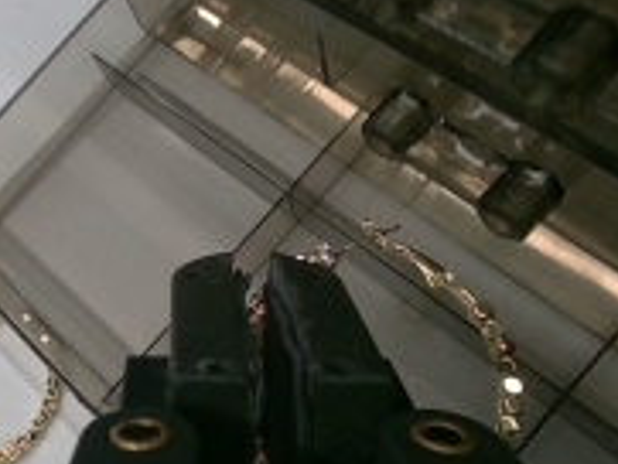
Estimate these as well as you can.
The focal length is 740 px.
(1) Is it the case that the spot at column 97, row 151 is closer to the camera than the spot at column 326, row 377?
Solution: Nope
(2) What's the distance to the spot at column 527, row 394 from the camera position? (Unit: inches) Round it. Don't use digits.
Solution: Seven inches
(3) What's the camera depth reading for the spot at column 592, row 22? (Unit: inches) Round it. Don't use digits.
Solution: Four inches
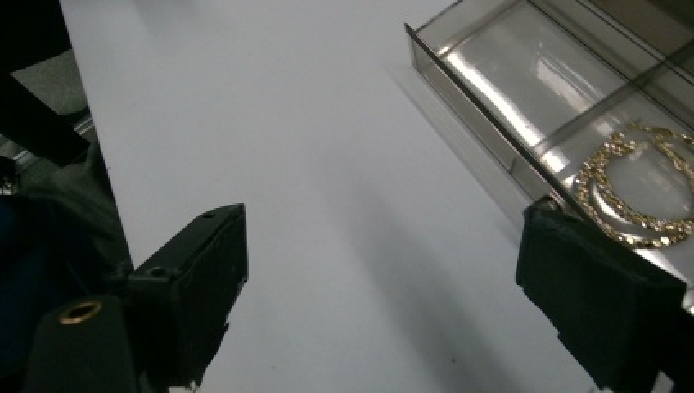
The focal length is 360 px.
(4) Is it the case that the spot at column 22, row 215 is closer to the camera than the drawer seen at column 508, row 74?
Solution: Nope
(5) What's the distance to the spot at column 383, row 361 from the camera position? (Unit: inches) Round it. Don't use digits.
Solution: Six inches
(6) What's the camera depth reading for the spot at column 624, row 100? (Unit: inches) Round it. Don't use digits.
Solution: Six inches
